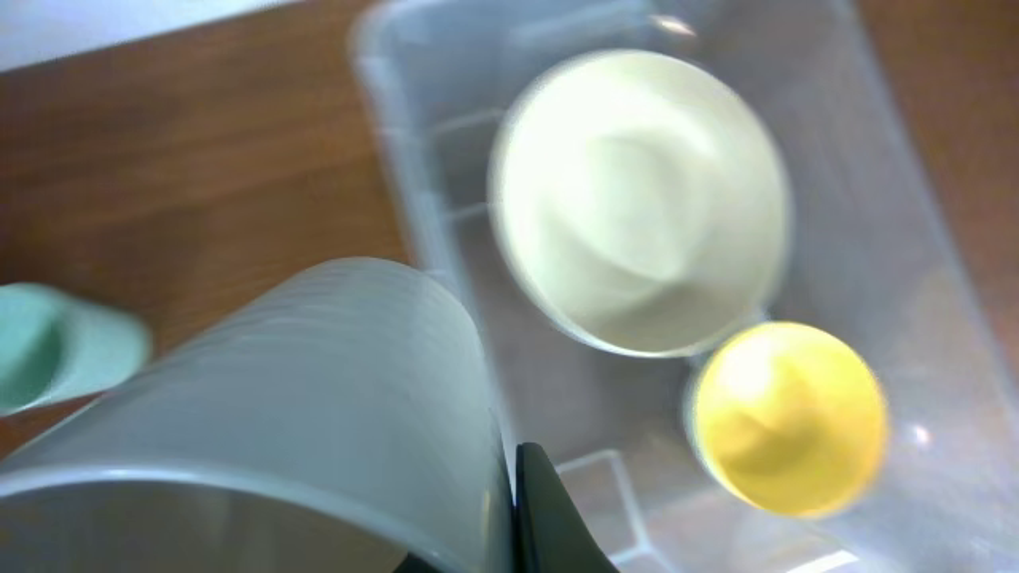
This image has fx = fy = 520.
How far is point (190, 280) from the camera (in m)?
0.40
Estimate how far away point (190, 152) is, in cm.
41.3
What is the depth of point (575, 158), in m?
0.38
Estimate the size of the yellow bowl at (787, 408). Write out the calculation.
True size ~ 12.0 cm
Edge pixels: (696, 387), (883, 449)
Size in the image = sqrt((883 - 696)**2 + (449 - 387)**2) = 197 px
